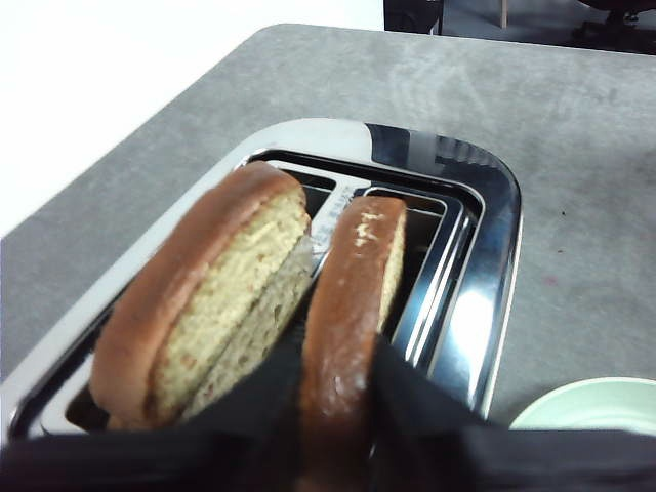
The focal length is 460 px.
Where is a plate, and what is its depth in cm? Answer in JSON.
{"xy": [605, 402], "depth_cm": 30.5}
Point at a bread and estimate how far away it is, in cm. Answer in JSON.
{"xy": [178, 317], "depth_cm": 13.1}
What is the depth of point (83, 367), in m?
0.16
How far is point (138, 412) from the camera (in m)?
0.13
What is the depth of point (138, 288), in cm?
13.3
